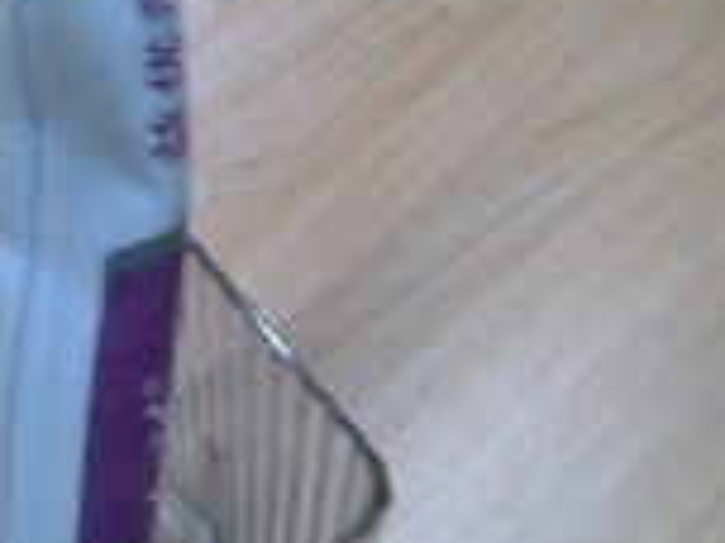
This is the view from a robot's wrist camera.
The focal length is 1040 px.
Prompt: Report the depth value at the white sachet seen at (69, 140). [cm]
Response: 14.6cm

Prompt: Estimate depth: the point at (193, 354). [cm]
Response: 18.1cm

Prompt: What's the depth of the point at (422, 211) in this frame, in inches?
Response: 11.9in

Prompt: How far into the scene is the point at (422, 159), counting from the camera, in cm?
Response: 31.4cm

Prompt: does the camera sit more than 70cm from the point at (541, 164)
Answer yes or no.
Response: no

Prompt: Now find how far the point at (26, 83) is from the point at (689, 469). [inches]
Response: 7.5in

